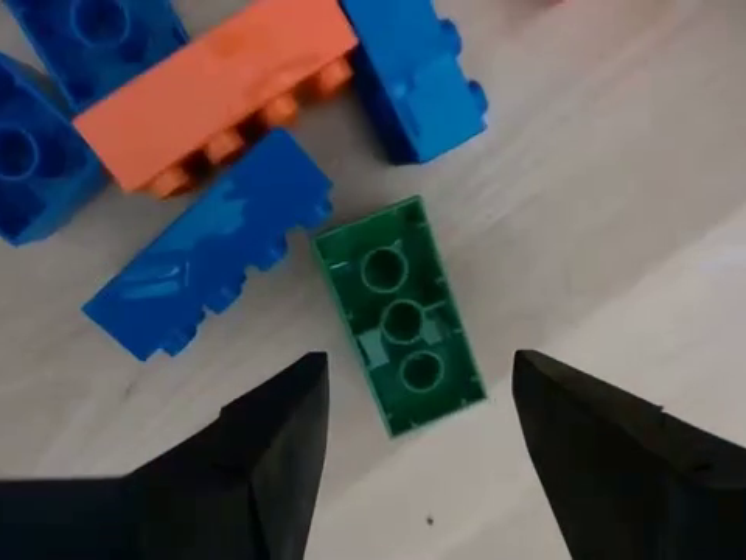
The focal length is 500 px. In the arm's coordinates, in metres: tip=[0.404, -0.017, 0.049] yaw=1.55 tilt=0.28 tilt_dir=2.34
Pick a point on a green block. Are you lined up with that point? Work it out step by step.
Green block: pixel (398, 316)
Going straight down, the gripper lands at: (387, 329)
Gap right in the picture ≈ 0.004 m
Gap up in the picture ≈ 0.003 m
Picture right, in the arm's axes = (cos(yaw), sin(yaw)) = (cos(1.55), sin(1.55)) = (0.021, 1.000)
Picture up, in the arm's axes = (-sin(yaw), cos(yaw)) = (-1.000, 0.021)
Move = gap right * picture right + gap up * picture up = 0.004 * (0.021, 1.000) + 0.003 * (-1.000, 0.021) = (-0.003, 0.004) m
Target = tip + move = (0.404, -0.017) + (-0.003, 0.004) = (0.401, -0.013) m
Distance to move = sqrt((-0.003)^2 + 0.004^2) = 0.005 m
Lined up (within 0.02 m)? 0.005 < 0.02, so yes
